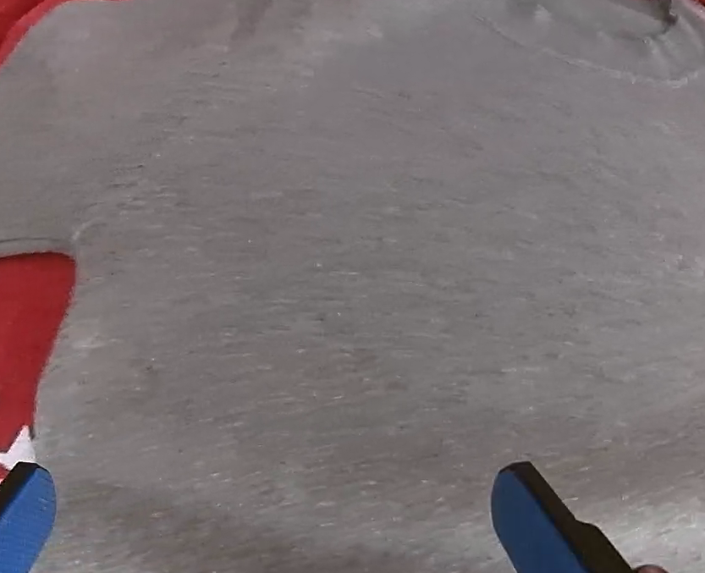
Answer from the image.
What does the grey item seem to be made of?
Soft knit fabric
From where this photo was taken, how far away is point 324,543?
0.162 meters
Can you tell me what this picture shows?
A plain grey shirt lies spread out on a red surface, with blue and black gripper fingers at the bottom of the view.
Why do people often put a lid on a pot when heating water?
A lid keeps the heat in, so the water boils sooner.
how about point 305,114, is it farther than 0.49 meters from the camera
no
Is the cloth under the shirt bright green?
No, it's red.
